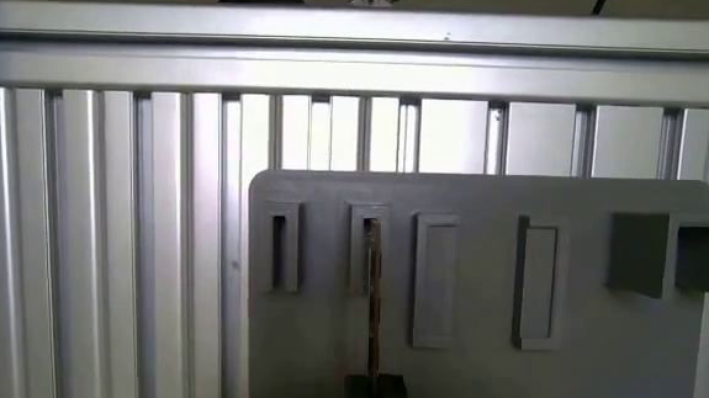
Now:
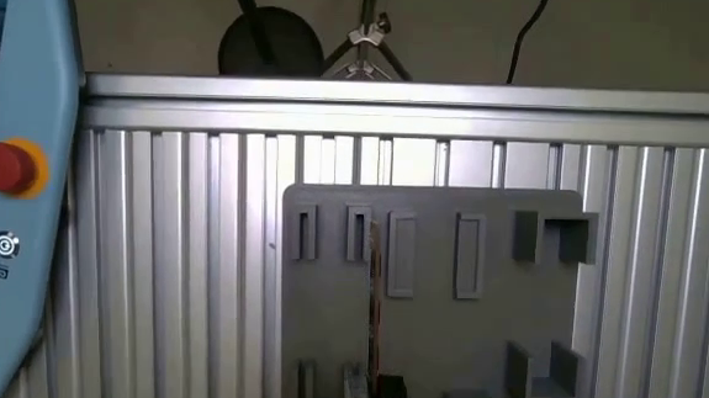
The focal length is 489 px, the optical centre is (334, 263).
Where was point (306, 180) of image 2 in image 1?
[286, 165]
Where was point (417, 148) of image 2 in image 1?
[457, 116]
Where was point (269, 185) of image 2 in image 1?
[229, 171]
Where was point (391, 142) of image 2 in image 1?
[418, 106]
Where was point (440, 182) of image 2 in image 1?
[493, 169]
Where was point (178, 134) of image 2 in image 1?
[87, 94]
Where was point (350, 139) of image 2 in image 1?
[355, 102]
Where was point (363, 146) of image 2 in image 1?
[374, 111]
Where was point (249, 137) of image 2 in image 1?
[198, 98]
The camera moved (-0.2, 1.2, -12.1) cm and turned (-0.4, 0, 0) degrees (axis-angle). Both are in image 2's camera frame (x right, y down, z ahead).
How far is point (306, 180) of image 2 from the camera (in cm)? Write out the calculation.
In image 1: (286, 165)
Lens distortion: small
Without the rotation = (286, 165) rotated by (0.4, 0, 0) degrees = (286, 161)
Disparity in x = 286 - 306 = -20 px
Pixels from centre = 286 - 334 = -48 px
Depth = (focal length · move right - pixels from centre · move ahead) / disparity = (489 · (-0.2) - (-48) · (-12.1)) / (-20) = (-97.8 - 580.8) / (-20) = -678.6 / (-20) = 33.9 cm
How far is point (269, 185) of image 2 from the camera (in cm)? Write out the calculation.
In image 1: (229, 171)
Lens distortion: small
Without the rotation = (229, 171) rotated by (0.4, 0, 0) degrees = (229, 167)
Disparity in x = 229 - 269 = -40 px
Pixels from centre = 229 - 334 = -105 px
Depth = (focal length · move right - pixels from centre · move ahead) / disparity = (489 · (-0.2) - (-105) · (-12.1)) / (-40) = (-97.8 - 1270.5) / (-40) = -1368.3 / (-40) = 34.2 cm
